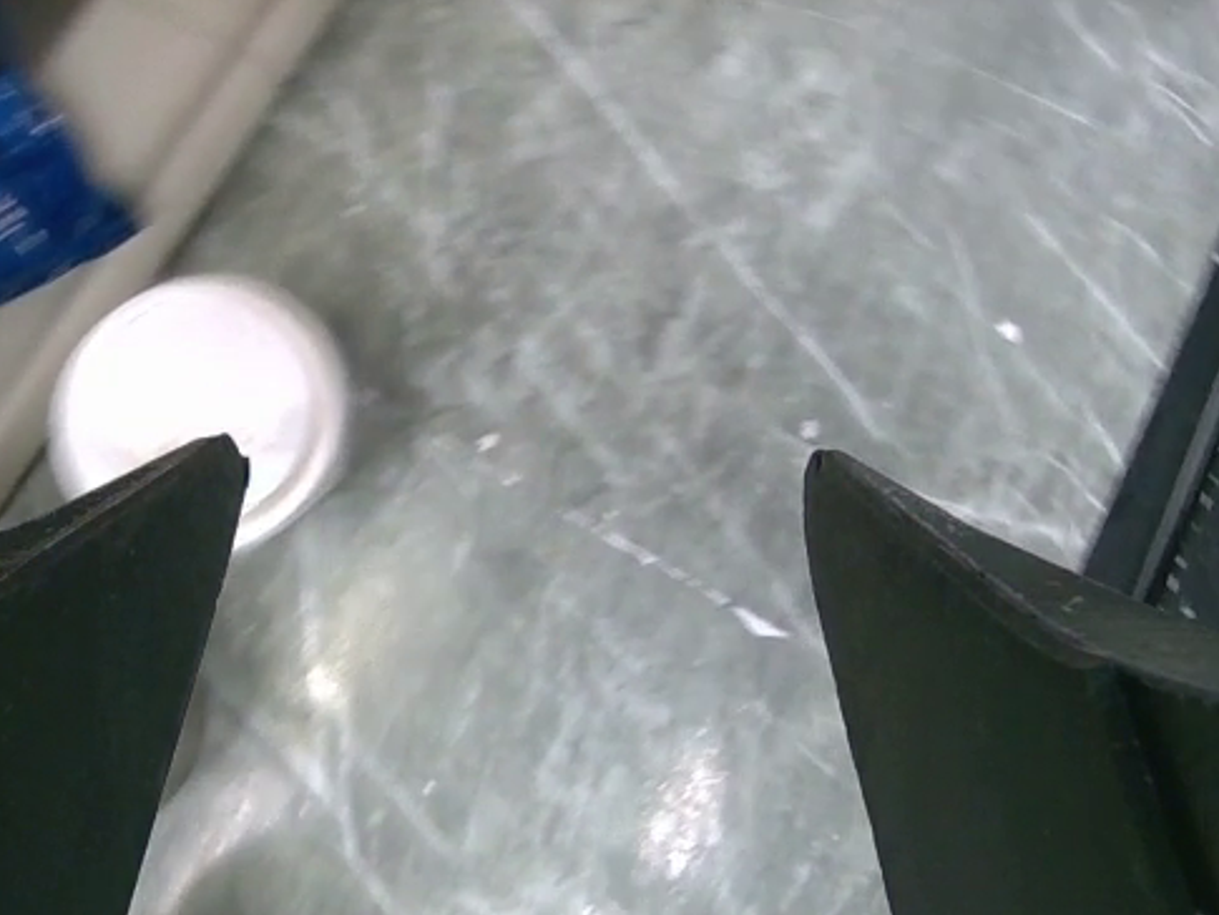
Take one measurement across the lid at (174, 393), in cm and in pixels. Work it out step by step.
Physical size ~ 9.0 cm
Endpoints: (67, 360), (341, 445)
Size in the image = sqrt((341 - 67)**2 + (445 - 360)**2) = 287 px
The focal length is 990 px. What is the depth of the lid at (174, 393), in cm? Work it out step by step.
Distance = focal length * physical size / size in the image = 990 * 9.0 / 287 = 31.0 cm
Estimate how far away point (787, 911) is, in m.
0.396
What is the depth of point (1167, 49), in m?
0.487
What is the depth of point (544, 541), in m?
0.421
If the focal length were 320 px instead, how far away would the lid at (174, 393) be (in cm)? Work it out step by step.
Distance = focal length * physical size / size in the image = 320 * 9.0 / 287 = 10.0 cm
